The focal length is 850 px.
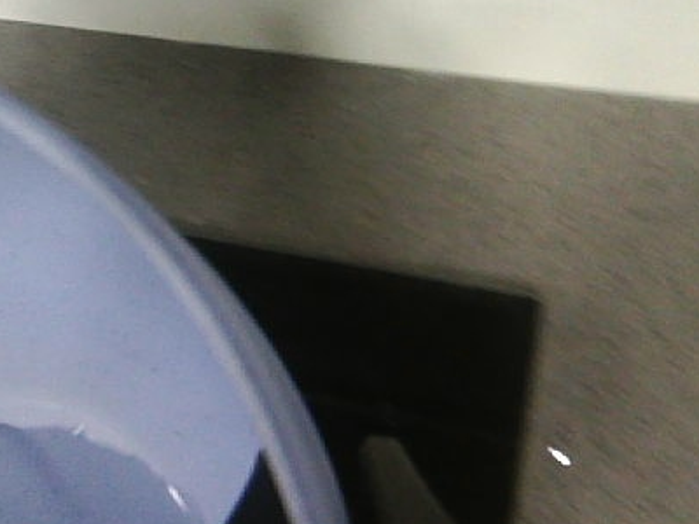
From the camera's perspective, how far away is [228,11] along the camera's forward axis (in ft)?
1.398

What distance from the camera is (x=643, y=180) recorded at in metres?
0.384

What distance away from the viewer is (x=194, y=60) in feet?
1.463

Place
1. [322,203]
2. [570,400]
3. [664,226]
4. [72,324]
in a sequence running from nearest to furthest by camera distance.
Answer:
[72,324], [570,400], [664,226], [322,203]

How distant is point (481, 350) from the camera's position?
0.355 m

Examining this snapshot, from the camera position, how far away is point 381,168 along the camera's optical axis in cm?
40.3

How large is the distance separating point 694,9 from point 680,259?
0.104m

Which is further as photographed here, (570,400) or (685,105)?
(685,105)

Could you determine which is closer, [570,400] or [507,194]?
[570,400]

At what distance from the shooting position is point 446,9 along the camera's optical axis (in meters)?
0.391

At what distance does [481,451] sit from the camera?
336 millimetres

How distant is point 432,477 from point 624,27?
211mm

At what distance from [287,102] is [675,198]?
187 mm

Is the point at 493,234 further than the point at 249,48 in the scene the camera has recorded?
No

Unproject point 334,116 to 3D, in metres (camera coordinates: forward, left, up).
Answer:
(0.419, 0.007, 0.071)

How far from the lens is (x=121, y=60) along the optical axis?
451 millimetres

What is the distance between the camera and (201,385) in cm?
14.8

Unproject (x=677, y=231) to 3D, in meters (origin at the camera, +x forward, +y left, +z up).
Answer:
(0.372, -0.141, 0.013)

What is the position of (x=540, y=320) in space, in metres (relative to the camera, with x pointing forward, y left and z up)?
(0.361, -0.081, -0.025)

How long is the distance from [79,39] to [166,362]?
0.350 metres

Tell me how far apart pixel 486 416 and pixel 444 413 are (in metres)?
0.017

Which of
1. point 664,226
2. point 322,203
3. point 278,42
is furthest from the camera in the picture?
point 278,42

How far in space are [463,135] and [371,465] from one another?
0.317 metres
